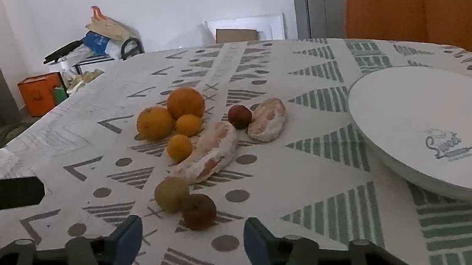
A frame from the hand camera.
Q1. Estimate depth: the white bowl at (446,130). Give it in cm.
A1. 23.3 centimetres.

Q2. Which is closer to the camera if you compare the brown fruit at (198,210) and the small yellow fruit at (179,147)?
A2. The brown fruit.

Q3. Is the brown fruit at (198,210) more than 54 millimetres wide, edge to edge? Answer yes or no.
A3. No.

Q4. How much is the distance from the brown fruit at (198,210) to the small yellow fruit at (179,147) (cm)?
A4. 8.9 centimetres.

